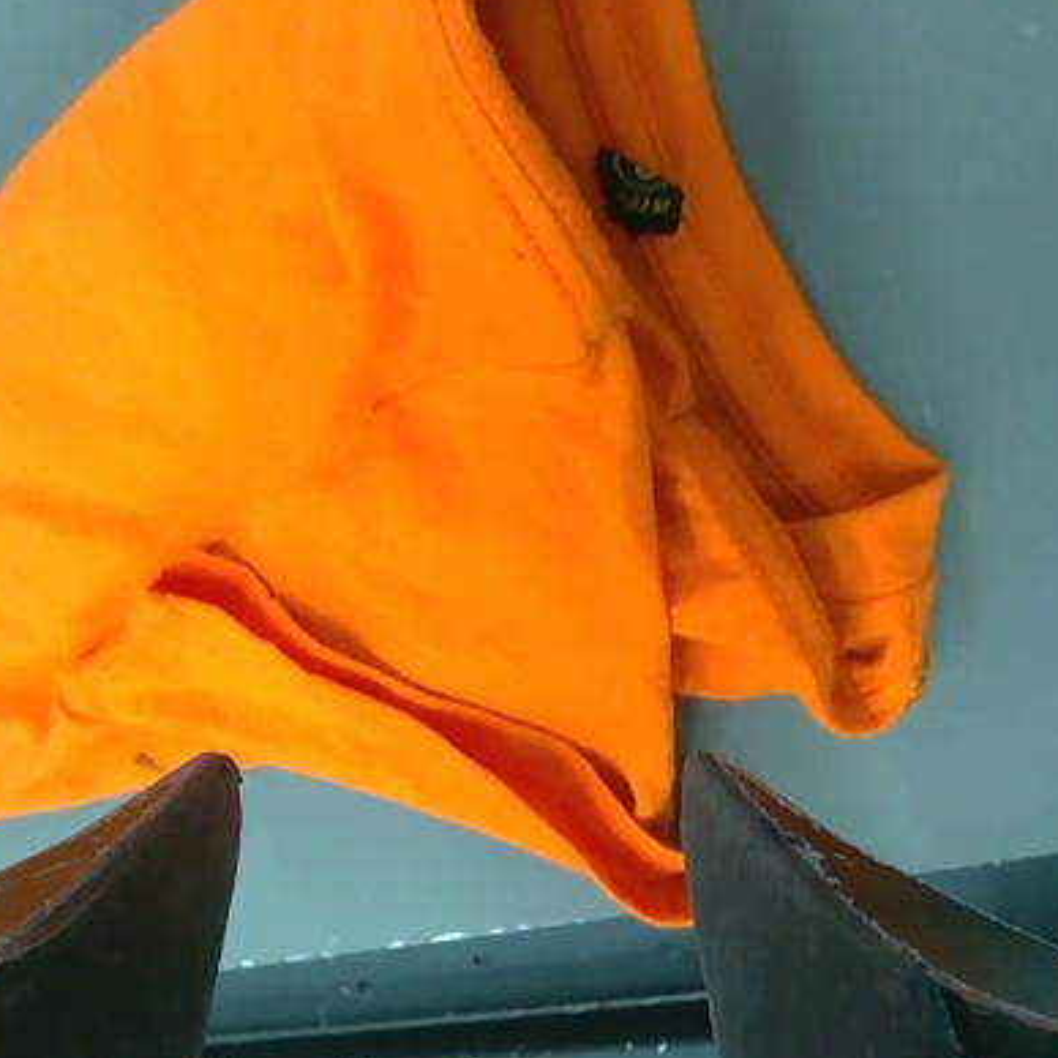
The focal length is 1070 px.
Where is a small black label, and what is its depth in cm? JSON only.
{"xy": [644, 203], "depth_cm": 19.7}
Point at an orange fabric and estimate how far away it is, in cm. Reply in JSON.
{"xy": [287, 434], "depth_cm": 23.2}
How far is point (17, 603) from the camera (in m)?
0.30
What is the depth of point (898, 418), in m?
0.20
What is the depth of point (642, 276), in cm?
20.5
